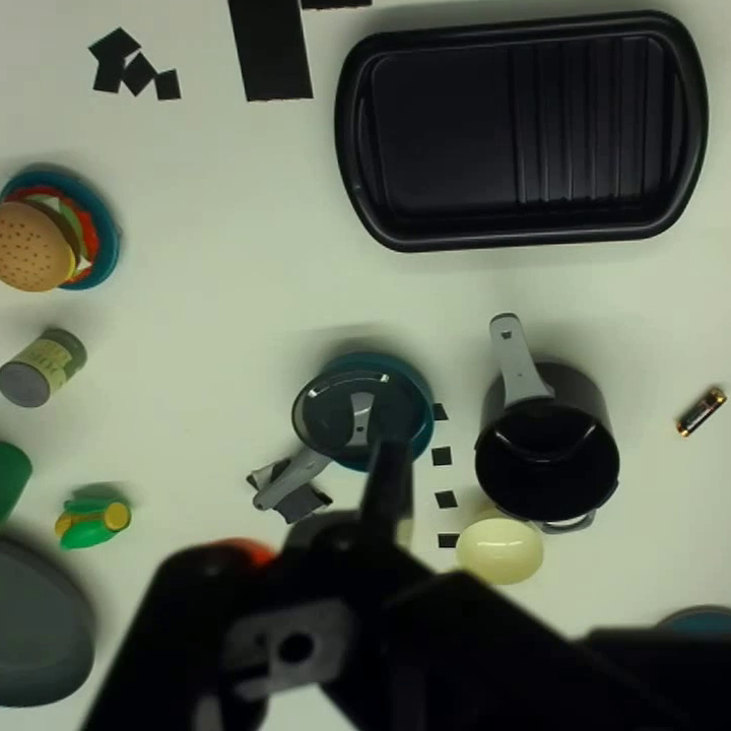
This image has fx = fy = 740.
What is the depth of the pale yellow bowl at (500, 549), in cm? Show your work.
Real span ≈ 8.4 cm
Edge pixels: (456, 551), (544, 551)
Span in pixels = 544 − 456 = 88 px
Distance = focal length × real span ÷ span in pixels = 740 × 8.4 ÷ 88 = 70.6 cm
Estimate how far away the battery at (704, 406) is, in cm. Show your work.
Real span ≈ 5.2 cm
Edge pixels: (678, 432), (722, 390)
Span in pixels = √((722 − 678)² + (432 − 390)²) = 61 px
Distance = focal length × real span ÷ span in pixels = 740 × 5.2 ÷ 61 = 63.1 cm
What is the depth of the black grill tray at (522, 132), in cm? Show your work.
Real span ≈ 26.0 cm
Edge pixels: (336, 151), (708, 119)
Span in pixels = √((708 − 336)² + (151 − 119)²) = 373 px
Distance = focal length × real span ÷ span in pixels = 740 × 26.0 ÷ 373 = 51.6 cm
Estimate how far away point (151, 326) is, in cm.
64.0
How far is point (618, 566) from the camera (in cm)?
74.8
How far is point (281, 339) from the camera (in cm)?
64.0
